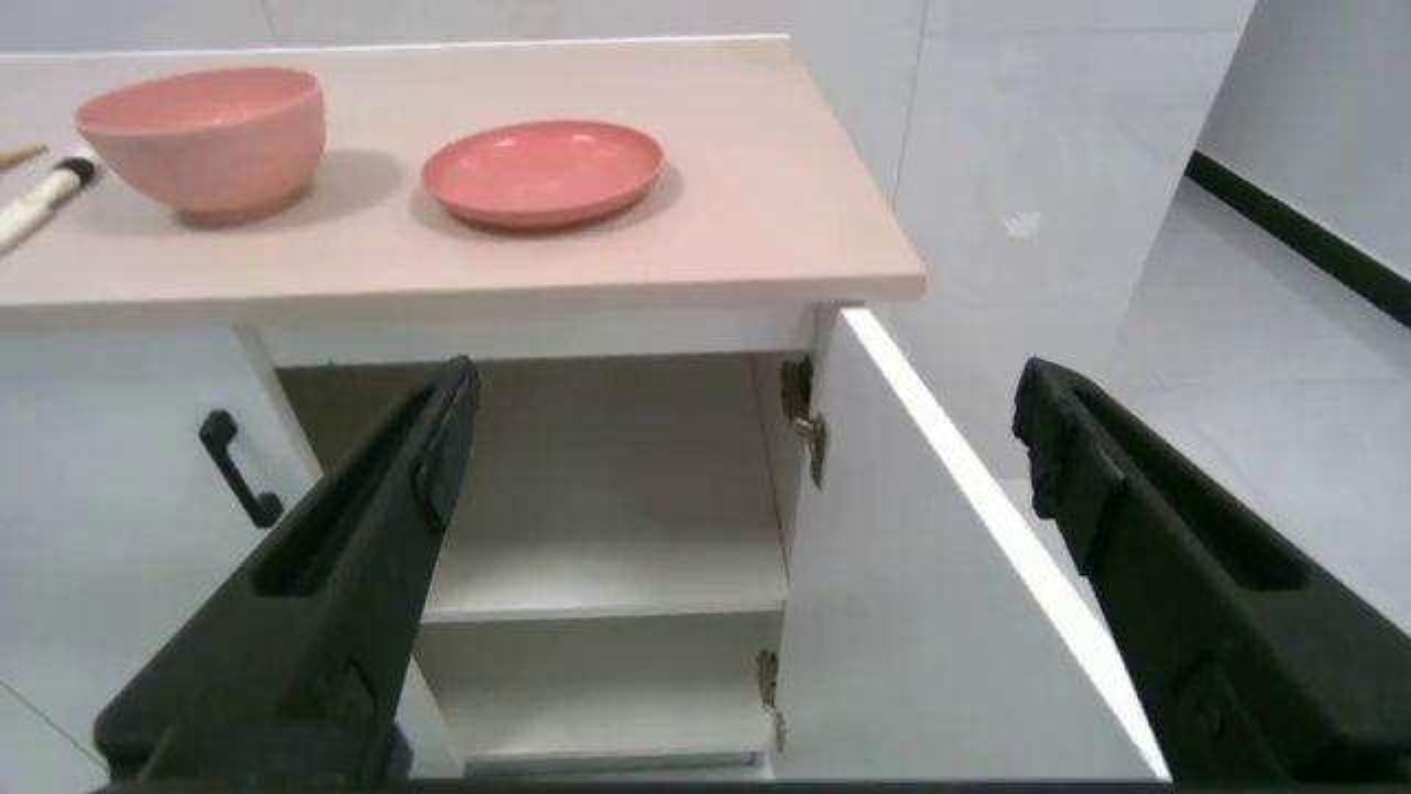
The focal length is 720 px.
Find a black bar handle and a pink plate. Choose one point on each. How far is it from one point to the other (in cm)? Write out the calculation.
Black bar handle: pixel (261, 506), depth ≈ 51.8 cm
Pink plate: pixel (541, 175), depth ≈ 53.4 cm
Offset in the image plane ≈ 31.5 cm
Depth offset = 53.4 - 51.8 = 1.6 cm
Distance = √(offset in the image plane² + depth offset²) = √(31.5² + 1.6²) = 31.5 cm
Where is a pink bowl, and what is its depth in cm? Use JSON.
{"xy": [208, 135], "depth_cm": 42.2}
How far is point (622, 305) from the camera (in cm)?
40.6
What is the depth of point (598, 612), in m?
0.667
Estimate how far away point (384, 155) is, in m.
0.578
